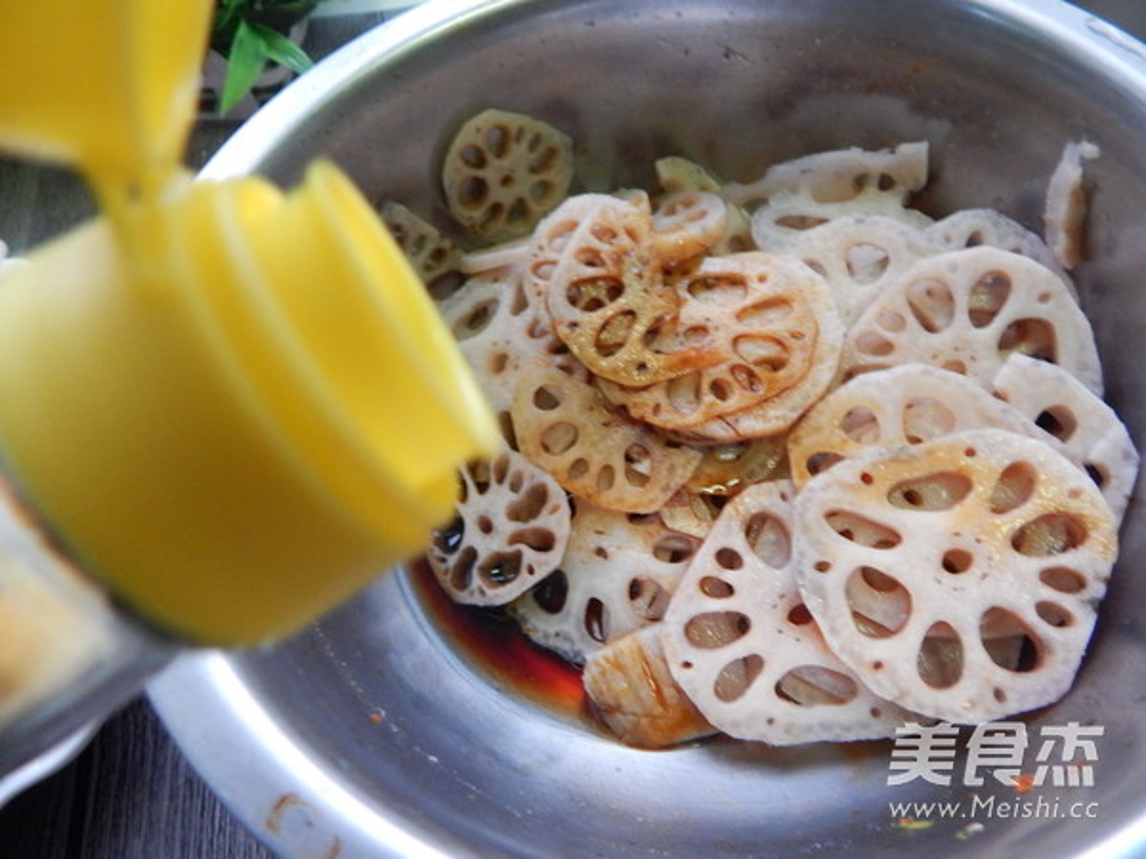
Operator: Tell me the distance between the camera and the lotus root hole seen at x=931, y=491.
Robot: About 35.0 centimetres.
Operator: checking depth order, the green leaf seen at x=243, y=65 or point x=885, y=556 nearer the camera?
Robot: Point x=885, y=556.
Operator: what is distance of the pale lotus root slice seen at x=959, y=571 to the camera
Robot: About 33.7 centimetres.
